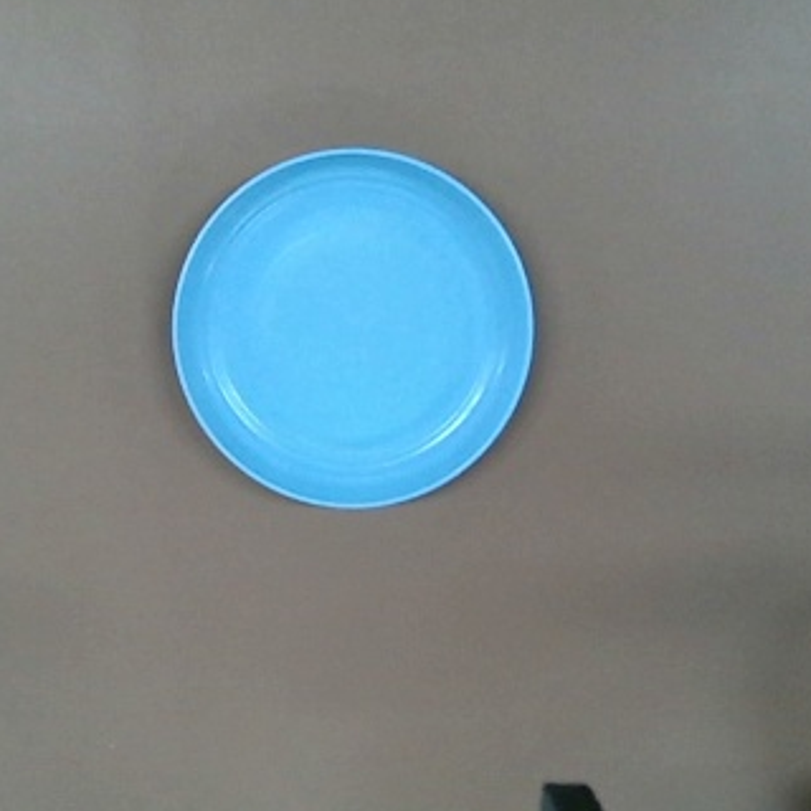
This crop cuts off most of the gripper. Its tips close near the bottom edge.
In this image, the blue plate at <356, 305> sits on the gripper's right.
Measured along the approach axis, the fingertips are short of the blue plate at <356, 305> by 41 centimetres.
